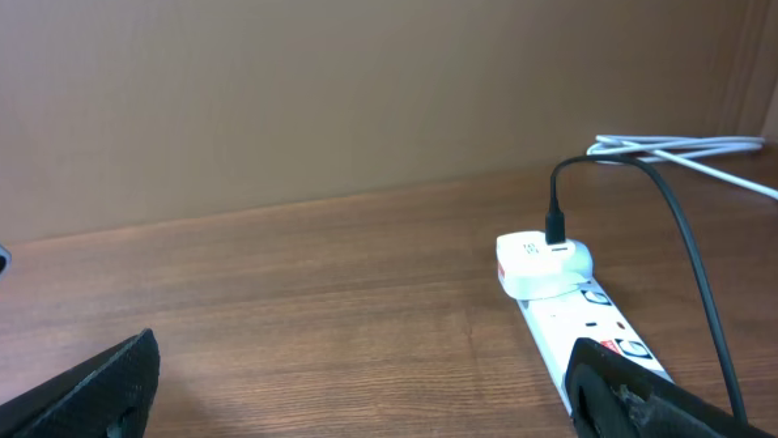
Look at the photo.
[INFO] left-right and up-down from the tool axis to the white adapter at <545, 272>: right by 13.7 cm, down by 11.1 cm
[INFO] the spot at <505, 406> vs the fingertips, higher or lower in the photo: lower
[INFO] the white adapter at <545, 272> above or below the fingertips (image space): above
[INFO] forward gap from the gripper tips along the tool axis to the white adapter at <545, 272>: 19.8 cm
